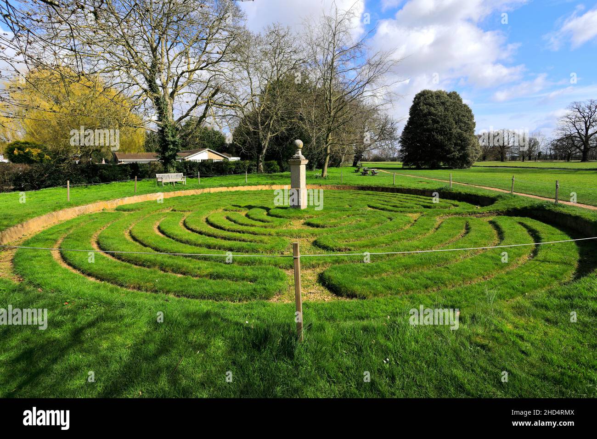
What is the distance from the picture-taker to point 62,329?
4332 millimetres

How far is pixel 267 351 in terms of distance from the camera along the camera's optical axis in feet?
12.4

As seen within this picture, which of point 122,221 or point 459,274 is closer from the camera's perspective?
point 459,274

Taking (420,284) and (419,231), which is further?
(419,231)

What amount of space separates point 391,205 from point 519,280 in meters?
9.26

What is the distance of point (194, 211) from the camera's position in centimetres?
1445

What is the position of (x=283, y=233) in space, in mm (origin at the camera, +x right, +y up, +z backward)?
(-509, -462, -10469)

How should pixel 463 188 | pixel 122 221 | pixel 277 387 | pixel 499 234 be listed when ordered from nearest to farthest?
pixel 277 387 < pixel 499 234 < pixel 122 221 < pixel 463 188

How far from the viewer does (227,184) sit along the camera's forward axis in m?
23.0

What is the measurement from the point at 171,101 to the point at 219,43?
594 cm

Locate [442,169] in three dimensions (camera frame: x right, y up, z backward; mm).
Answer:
(23209, 8132, -49625)

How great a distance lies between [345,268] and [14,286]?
22.1 feet

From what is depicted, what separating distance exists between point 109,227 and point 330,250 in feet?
27.0

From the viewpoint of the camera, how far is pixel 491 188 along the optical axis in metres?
20.3

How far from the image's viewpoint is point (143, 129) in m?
27.5

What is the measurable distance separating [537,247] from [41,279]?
1193cm

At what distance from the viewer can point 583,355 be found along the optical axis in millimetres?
3596

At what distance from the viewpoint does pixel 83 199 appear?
15.2 metres

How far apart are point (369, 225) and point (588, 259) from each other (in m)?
5.90

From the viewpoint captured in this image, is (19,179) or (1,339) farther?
(19,179)

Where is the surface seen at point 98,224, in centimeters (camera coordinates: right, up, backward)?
(-751, -20, -1152)

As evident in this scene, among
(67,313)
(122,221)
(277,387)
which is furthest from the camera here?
(122,221)

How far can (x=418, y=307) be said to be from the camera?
5188 mm
